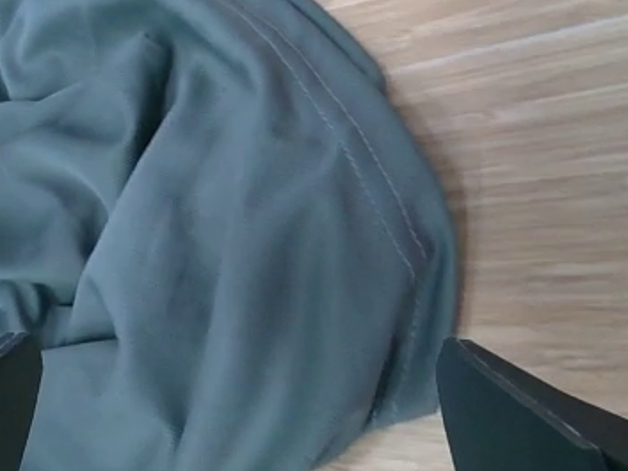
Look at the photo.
In this photo, does the spot at x=616, y=466 lie less than 0.2 m from the point the shot was taken from?
a: Yes
b: No
=> a
In this photo, does the spot at x=185, y=221 lie less than 0.36 m from the point the shot was taken from?
a: No
b: Yes
=> b
In this photo, does the spot at x=246, y=160 lie less than 0.4 m from the point the shot was taken from?
a: Yes
b: No
=> a
In this photo, does the spot at x=349, y=192 lie less than 0.1 m from the point the shot was taken from?
a: No
b: Yes
=> a
